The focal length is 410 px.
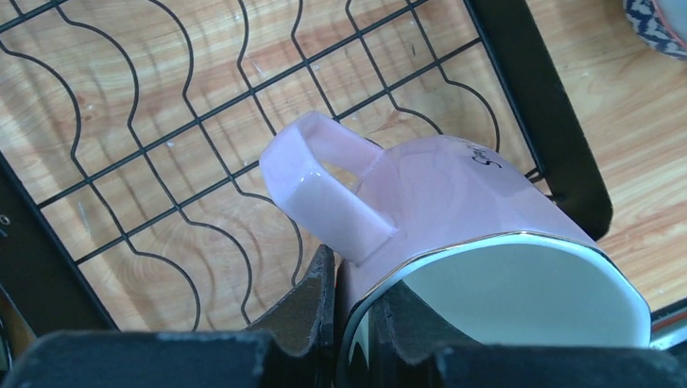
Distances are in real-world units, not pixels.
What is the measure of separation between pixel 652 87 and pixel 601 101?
0.041 m

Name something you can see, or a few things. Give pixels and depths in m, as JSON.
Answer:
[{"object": "pink mug", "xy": [463, 195], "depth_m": 0.107}]

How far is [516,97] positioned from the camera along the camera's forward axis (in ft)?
0.814

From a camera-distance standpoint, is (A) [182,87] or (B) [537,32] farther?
(A) [182,87]

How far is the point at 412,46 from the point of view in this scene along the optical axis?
0.876 feet

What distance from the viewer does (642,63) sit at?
28.2 cm

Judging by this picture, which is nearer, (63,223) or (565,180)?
(565,180)

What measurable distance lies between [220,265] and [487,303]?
18.6cm

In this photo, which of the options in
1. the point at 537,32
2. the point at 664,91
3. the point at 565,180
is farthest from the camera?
the point at 664,91

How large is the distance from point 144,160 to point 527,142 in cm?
24.2

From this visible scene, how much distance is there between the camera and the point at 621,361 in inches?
1.27

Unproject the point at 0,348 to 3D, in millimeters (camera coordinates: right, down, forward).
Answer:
(-197, 89, 237)

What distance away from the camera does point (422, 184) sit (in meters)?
0.118

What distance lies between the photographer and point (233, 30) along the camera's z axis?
25.9 cm

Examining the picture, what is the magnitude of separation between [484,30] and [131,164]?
0.232 m

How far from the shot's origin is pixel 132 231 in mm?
262

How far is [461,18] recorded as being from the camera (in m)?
0.267

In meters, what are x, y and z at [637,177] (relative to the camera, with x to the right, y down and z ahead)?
(0.214, -0.012, 0.287)
